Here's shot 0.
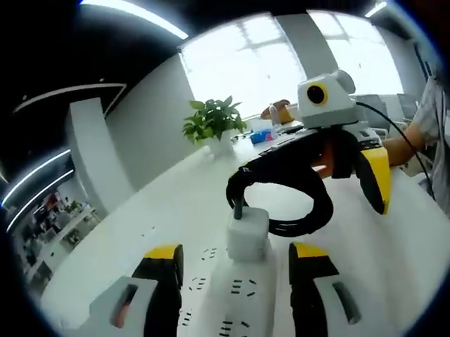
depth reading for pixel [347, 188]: 0.21 metres
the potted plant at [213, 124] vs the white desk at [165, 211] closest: the white desk
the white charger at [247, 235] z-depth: 0.12 metres
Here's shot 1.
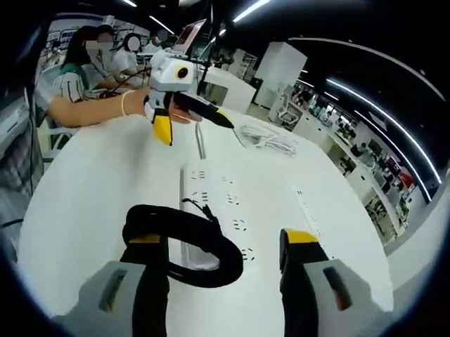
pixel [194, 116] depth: 0.31 metres
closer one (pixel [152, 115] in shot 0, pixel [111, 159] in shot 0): pixel [111, 159] in shot 0
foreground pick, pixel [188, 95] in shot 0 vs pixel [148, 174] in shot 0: pixel [188, 95] in shot 0
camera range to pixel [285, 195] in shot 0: 0.27 metres
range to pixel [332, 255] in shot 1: 0.23 metres
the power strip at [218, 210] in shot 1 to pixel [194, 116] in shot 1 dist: 0.21 metres
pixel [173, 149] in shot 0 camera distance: 2.47 metres
